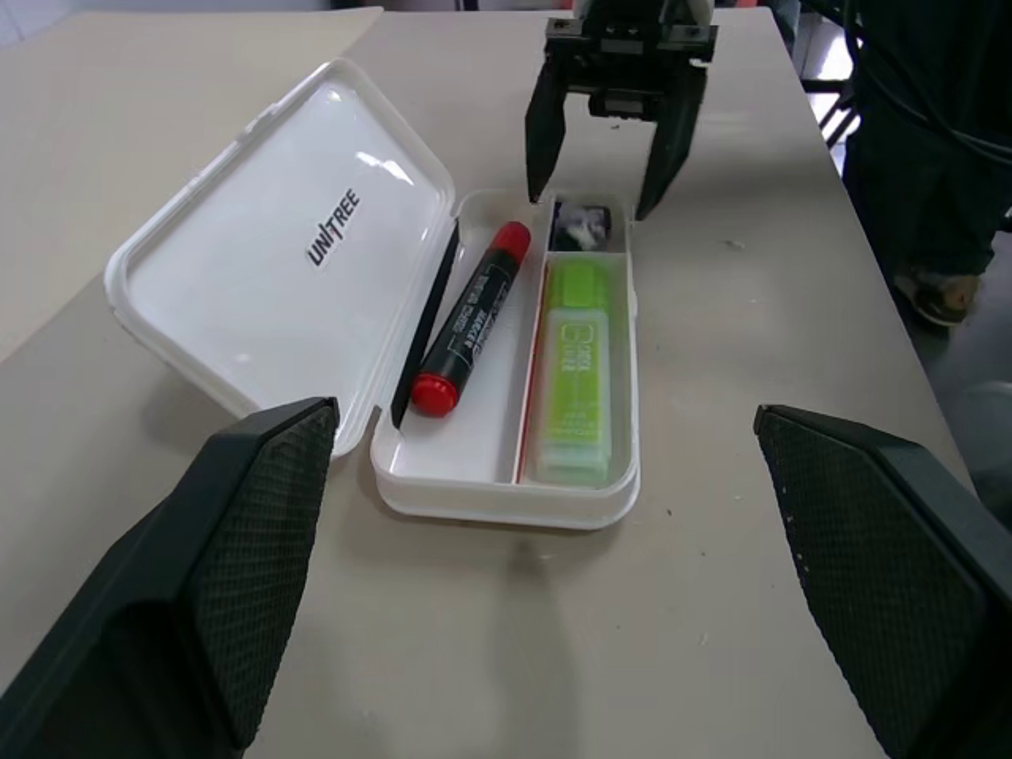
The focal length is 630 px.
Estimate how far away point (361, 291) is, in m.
0.239
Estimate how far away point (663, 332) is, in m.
0.261
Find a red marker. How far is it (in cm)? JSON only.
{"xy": [445, 372], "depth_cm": 22.4}
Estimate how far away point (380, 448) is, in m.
0.205
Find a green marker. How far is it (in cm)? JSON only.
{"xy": [574, 383], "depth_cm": 21.7}
